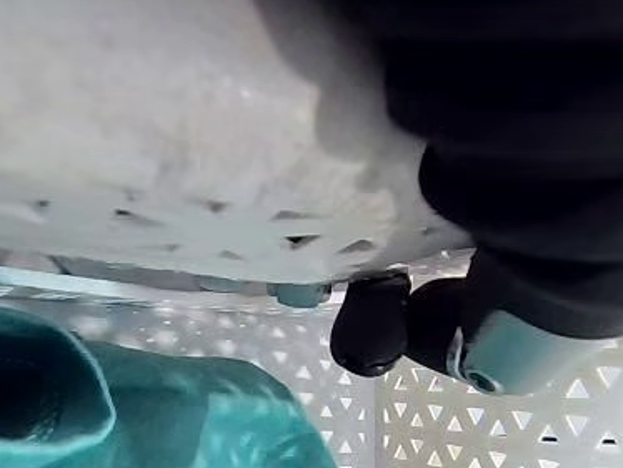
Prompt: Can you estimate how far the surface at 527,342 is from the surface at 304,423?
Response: about 0.111 m

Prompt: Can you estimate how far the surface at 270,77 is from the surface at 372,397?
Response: about 0.206 m

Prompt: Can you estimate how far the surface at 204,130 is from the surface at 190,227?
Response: about 0.024 m

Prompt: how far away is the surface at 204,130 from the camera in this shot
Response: about 0.063 m

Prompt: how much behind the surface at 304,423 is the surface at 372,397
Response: about 0.056 m

